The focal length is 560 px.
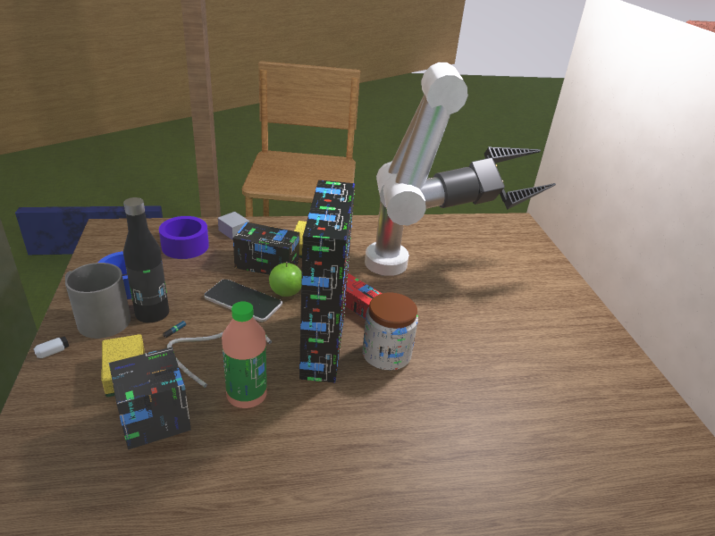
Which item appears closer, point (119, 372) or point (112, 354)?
point (119, 372)

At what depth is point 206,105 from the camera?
2.068 metres

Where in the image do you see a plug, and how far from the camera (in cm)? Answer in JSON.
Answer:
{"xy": [51, 347], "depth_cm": 92.0}

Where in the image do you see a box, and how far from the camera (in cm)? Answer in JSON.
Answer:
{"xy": [324, 279], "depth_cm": 80.7}

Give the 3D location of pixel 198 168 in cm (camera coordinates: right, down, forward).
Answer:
(-62.4, -39.2, 220.2)

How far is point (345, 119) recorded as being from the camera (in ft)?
7.933

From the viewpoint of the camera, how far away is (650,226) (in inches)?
40.32

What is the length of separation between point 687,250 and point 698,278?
5.1 cm

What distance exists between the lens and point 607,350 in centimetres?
104.5

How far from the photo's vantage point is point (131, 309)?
1.039 metres

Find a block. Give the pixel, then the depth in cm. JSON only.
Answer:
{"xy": [231, 224], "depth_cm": 125.1}

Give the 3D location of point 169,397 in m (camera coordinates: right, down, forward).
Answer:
(-0.259, 0.178, 0.771)

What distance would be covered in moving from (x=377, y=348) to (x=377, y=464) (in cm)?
19.5

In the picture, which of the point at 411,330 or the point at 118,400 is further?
the point at 411,330

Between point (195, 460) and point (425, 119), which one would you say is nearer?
point (195, 460)

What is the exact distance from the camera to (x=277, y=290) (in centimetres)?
107.8

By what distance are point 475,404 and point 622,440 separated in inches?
9.05

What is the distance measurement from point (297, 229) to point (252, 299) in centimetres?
23.9

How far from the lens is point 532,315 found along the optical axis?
111.5 centimetres

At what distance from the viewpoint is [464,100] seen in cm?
98.6
